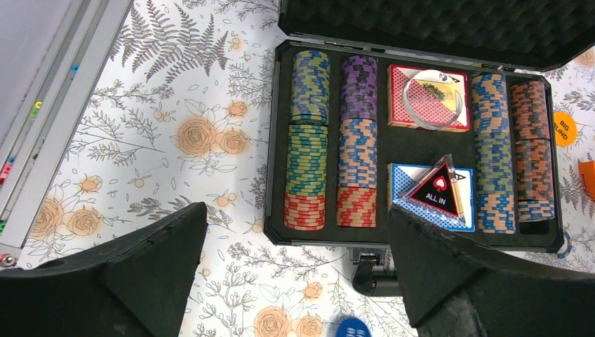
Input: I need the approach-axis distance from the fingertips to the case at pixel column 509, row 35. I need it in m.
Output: About 0.245 m.
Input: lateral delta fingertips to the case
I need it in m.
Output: Right: 0.234 m.
